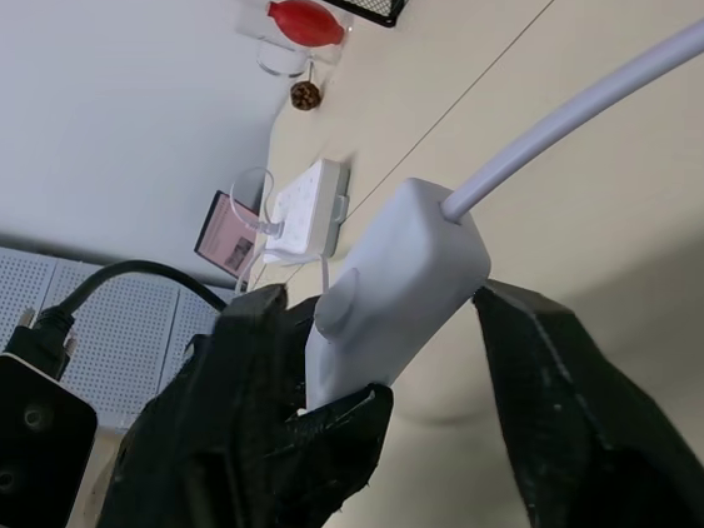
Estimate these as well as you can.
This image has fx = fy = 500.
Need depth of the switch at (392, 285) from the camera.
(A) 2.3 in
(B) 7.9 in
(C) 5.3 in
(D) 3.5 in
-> (D) 3.5 in
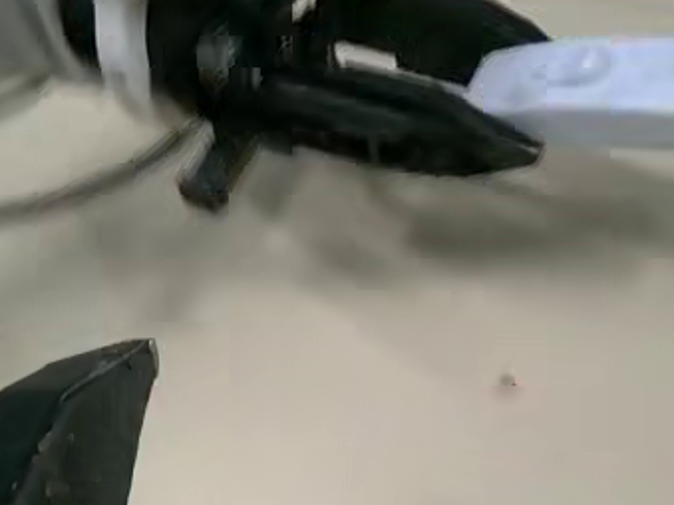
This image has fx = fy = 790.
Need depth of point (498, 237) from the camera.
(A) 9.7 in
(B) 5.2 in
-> (A) 9.7 in
